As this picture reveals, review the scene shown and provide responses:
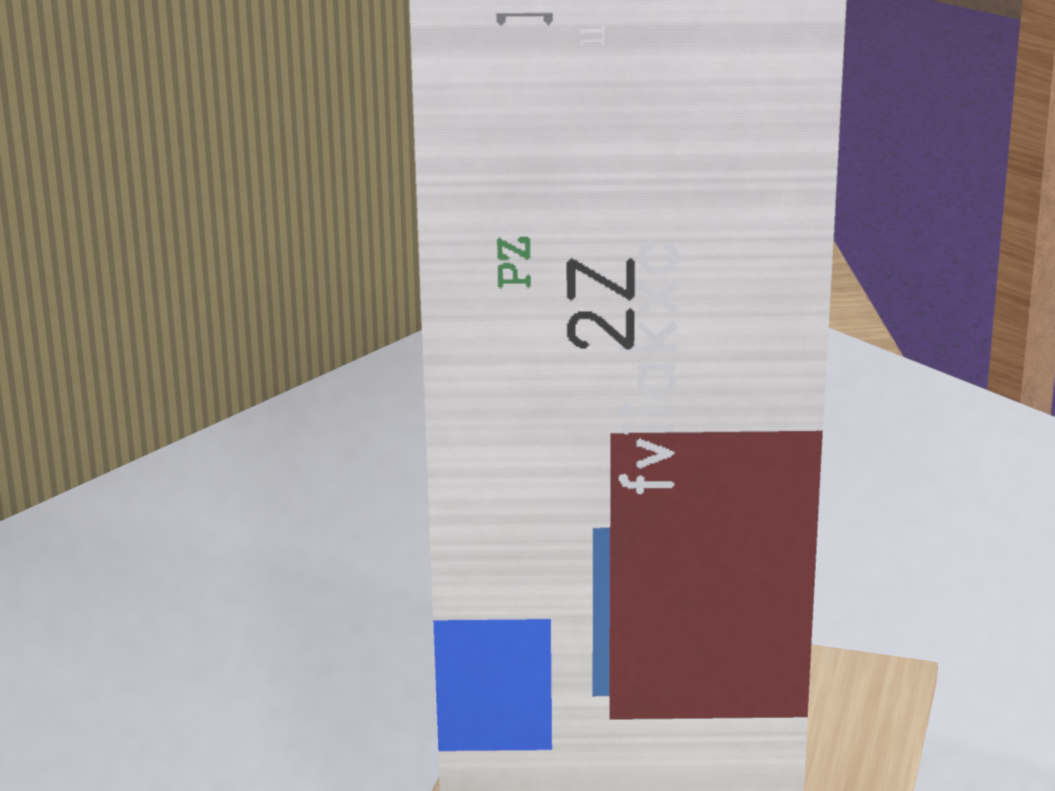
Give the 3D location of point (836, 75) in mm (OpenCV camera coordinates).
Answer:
(53, -55, 412)

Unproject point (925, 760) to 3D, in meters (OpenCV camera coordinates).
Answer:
(0.173, 0.159, 1.042)

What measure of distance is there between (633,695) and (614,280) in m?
0.091

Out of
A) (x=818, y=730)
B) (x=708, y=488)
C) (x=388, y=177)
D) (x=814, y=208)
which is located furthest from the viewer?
(x=388, y=177)

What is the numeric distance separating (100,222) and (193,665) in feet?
0.791

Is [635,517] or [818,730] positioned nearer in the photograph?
[635,517]

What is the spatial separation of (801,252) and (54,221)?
81.2 cm

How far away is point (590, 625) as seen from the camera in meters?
0.467

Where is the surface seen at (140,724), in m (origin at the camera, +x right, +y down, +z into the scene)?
(-0.173, 0.147, 1.072)

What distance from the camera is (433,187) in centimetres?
42.2

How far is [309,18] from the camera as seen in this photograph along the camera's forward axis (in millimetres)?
1264

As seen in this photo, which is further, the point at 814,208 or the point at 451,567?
the point at 451,567

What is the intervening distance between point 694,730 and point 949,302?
3130mm

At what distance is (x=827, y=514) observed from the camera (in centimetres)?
122.2

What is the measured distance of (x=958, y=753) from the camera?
104.6 centimetres

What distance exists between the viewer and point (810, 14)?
407 mm

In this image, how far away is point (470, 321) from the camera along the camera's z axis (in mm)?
435

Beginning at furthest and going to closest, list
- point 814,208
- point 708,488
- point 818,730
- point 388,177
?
point 388,177 > point 818,730 > point 708,488 > point 814,208

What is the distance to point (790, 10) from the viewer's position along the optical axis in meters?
0.407

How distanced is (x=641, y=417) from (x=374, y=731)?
0.644 m

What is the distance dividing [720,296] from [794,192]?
24 millimetres

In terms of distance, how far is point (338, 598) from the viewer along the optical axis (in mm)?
1159
